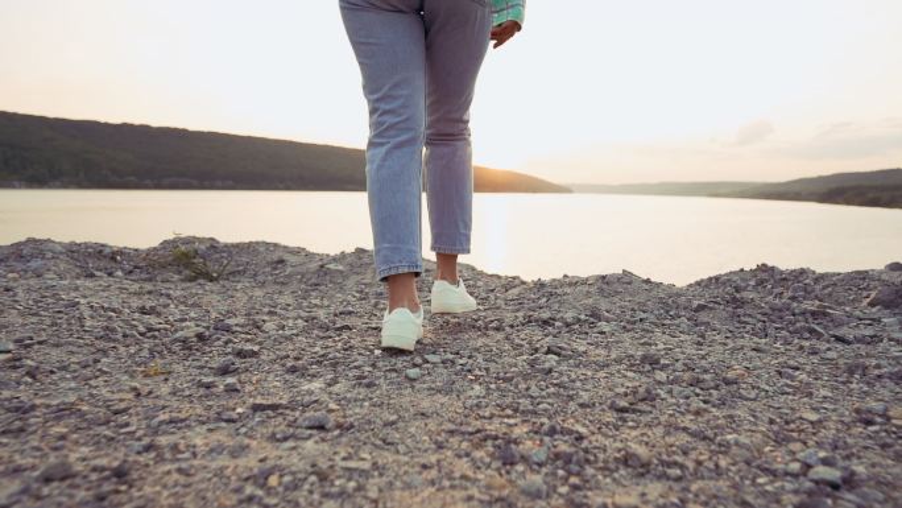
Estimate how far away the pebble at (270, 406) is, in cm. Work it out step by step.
Opposite edges: (249, 407), (286, 405)
True size: about 10.7 cm
Apparent size = sqrt((286 - 249)^2 + (407 - 405)^2) = 37 px
Focal length: about 550 px
Depth = focal length * true size / apparent size = 550 * 10.7 / 37 = 159.1 cm
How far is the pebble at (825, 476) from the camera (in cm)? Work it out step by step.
Opposite edges: (807, 472), (843, 481)
True size: about 8.0 cm
Apparent size = sqrt((843 - 807)^2 + (481 - 472)^2) = 37 px
Depth = focal length * true size / apparent size = 550 * 8.0 / 37 = 118.9 cm
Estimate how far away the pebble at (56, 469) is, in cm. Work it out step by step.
Opposite edges: (37, 476), (73, 467)
True size: about 7.9 cm
Apparent size = sqrt((73 - 37)^2 + (476 - 467)^2) = 37 px
Depth = focal length * true size / apparent size = 550 * 7.9 / 37 = 117.4 cm
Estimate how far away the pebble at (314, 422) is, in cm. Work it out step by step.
Opposite edges: (297, 422), (332, 422)
True size: about 9.3 cm
Apparent size = 332 - 297 = 35 px
Depth = focal length * true size / apparent size = 550 * 9.3 / 35 = 146.1 cm
